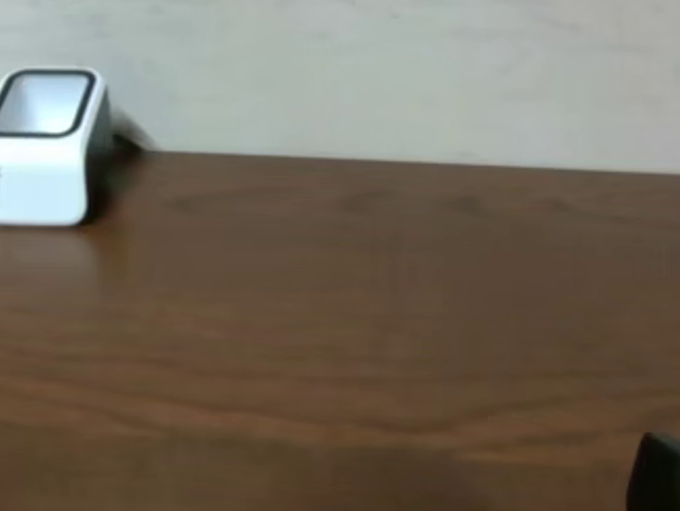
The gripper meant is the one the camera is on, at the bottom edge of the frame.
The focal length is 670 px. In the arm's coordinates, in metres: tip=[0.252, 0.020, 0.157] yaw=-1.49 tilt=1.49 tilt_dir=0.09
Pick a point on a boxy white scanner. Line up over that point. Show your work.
Boxy white scanner: at (38, 145)
Spot straight below the gripper: below the picture
Error right in the picture ≈ -0.176 m
Error up in the picture ≈ 0.380 m
Picture right, in the arm's axes = (cos(yaw), sin(yaw)) = (cos(-1.49), sin(-1.49)) = (0.081, -0.997)
Picture up, in the arm's axes = (-sin(yaw), cos(yaw)) = (0.997, 0.081)
Move = error right × picture right + error up × picture up = -0.176 × (0.081, -0.997) + 0.380 × (0.997, 0.081) = (0.365, 0.206) m
New position = tip + move = (0.252, 0.020) + (0.365, 0.206) = (0.617, 0.226) m
Length of the move = √(0.365² + 0.206²) = 0.419 m
Lined up before the move (within 0.02 m)? 0.419 ≥ 0.02, so no
